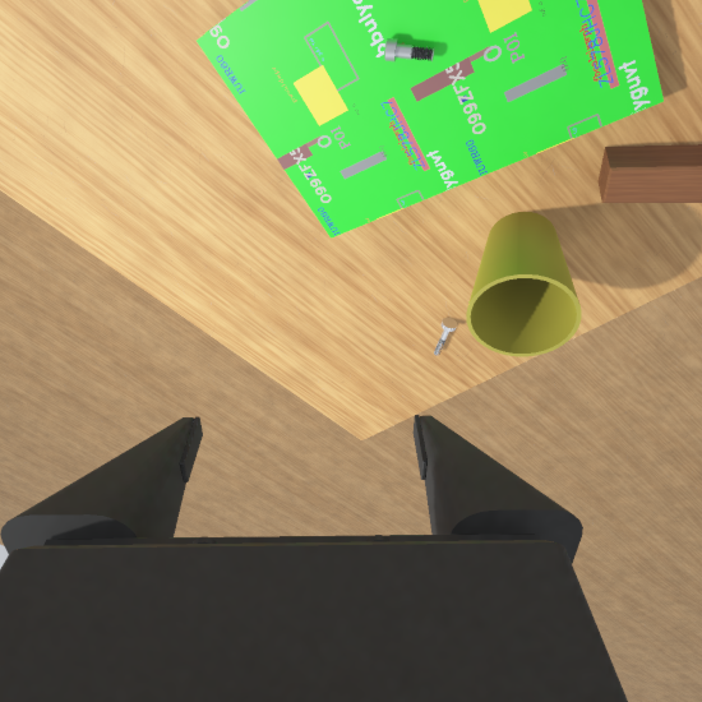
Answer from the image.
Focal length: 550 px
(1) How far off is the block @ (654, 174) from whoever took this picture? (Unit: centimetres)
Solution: approx. 35.0 centimetres
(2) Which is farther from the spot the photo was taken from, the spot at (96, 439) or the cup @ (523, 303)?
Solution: the spot at (96, 439)
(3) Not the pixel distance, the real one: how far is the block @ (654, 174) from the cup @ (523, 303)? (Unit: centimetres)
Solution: approx. 12.3 centimetres
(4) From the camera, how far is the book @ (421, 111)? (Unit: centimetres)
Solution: approx. 36.8 centimetres
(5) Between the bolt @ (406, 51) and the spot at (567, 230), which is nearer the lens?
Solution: the bolt @ (406, 51)
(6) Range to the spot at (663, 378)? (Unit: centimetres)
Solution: approx. 150.8 centimetres
